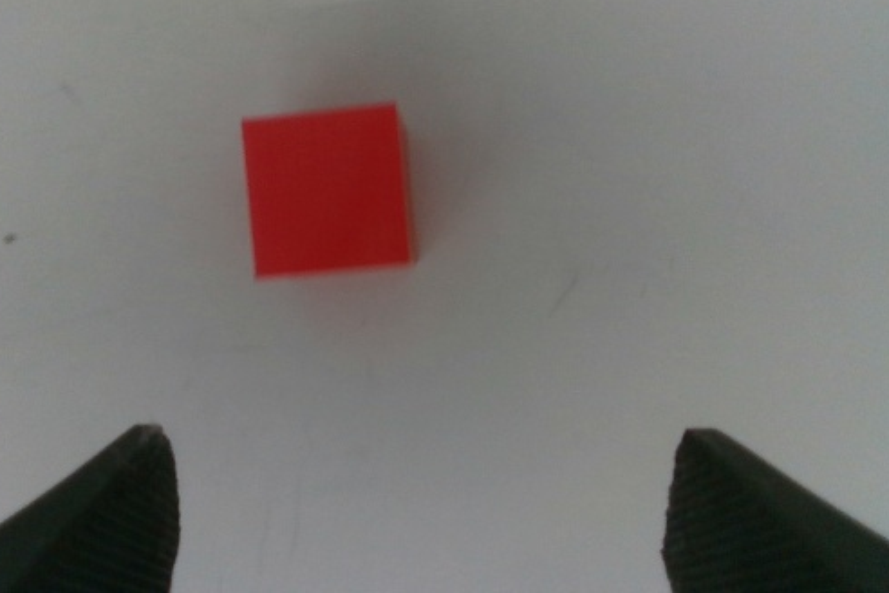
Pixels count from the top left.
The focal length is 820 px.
Edge to edge, the red cube at (326, 190) spans 4.7 centimetres.
